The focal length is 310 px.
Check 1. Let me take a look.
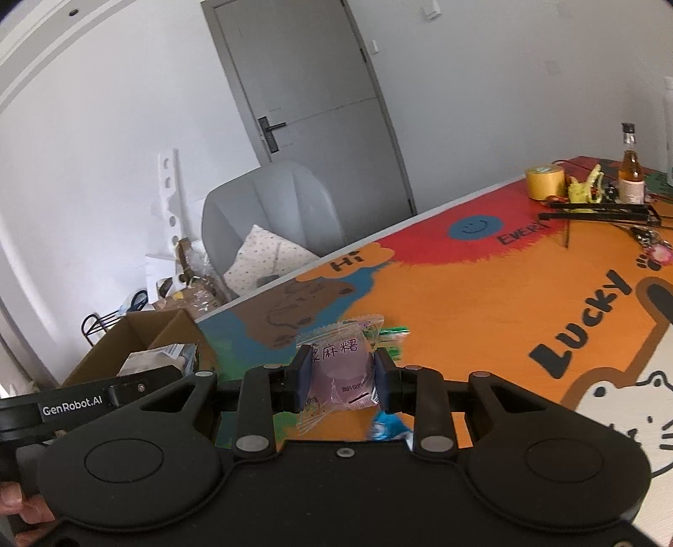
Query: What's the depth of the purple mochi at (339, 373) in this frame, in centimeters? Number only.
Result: 12.4
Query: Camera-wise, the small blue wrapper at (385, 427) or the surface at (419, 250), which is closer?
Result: small blue wrapper at (385, 427)
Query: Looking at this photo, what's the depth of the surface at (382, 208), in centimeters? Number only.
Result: 205.5
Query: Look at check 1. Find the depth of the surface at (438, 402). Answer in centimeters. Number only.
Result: 7.5
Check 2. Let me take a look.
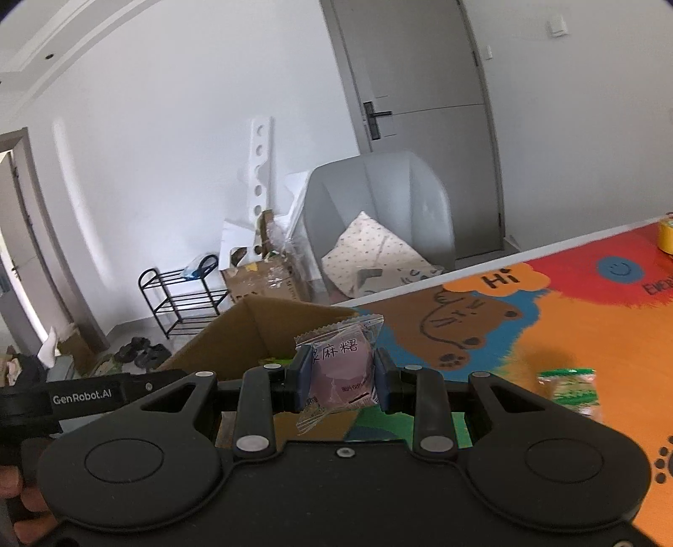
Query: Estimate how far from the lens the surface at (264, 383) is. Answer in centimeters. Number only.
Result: 8.5
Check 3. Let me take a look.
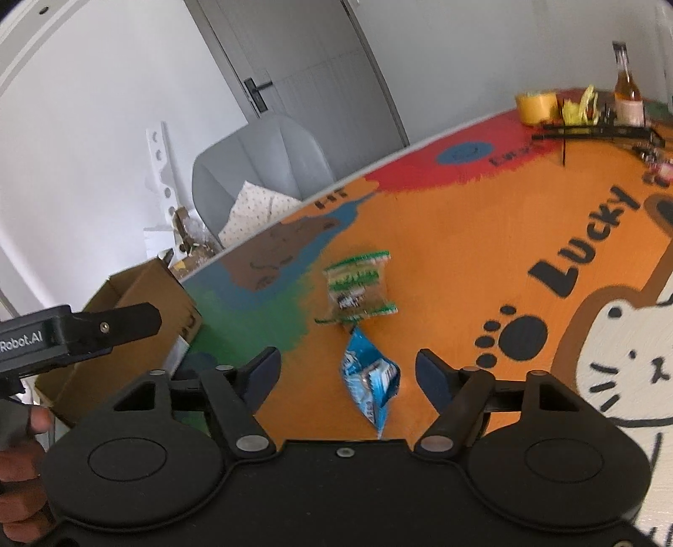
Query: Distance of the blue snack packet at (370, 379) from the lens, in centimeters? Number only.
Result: 16.4
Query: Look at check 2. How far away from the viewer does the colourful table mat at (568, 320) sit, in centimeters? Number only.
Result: 31.5
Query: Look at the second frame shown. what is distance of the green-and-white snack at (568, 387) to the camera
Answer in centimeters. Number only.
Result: 21.5
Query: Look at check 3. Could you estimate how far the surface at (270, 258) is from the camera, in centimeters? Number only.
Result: 40.6
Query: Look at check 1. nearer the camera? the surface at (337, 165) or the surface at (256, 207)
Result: surface at (256, 207)
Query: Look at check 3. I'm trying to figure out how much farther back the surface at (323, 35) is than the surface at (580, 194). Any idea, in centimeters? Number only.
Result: 120.8
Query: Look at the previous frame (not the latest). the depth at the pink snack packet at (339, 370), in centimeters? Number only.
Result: 12.5
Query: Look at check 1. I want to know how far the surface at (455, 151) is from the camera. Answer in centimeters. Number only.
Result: 134.0
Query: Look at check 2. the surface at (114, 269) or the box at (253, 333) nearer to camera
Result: box at (253, 333)
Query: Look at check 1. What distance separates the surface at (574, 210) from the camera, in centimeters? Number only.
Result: 39.2
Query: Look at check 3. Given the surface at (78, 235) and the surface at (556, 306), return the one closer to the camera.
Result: surface at (556, 306)
